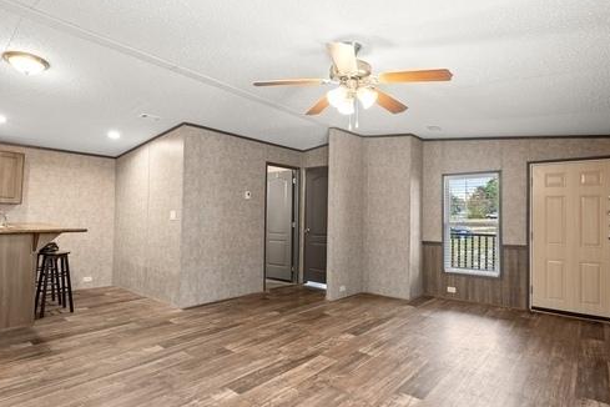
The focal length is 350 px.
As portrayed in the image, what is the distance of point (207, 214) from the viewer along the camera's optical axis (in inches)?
204

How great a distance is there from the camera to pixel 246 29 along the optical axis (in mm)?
2444

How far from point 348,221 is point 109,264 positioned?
14.7 ft

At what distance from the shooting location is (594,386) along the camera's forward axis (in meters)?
2.58

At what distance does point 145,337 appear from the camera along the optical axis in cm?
370

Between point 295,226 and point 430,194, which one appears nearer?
point 430,194

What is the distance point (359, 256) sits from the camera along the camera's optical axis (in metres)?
5.75

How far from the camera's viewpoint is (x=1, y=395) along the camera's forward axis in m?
2.51

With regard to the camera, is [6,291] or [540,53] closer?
[540,53]

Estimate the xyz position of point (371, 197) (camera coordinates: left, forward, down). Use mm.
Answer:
(-1103, 5757, -86)

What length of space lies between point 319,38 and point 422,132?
3.22 meters

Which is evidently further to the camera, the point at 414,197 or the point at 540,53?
the point at 414,197

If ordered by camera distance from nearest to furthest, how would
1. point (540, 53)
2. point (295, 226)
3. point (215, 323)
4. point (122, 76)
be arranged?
1. point (540, 53)
2. point (122, 76)
3. point (215, 323)
4. point (295, 226)

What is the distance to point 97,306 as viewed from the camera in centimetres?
502

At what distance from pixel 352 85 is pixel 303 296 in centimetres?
383

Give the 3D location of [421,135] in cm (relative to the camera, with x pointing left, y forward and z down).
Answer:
(-182, 544, -106)

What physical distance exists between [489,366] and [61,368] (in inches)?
143

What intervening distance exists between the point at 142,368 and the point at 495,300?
4688 mm

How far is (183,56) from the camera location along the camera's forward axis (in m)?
2.93

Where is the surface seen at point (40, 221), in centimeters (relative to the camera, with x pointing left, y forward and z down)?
(440, 603, 31)

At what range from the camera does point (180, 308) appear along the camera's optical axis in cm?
479

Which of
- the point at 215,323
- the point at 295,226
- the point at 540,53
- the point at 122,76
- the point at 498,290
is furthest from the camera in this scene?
the point at 295,226

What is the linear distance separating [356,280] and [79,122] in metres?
4.57
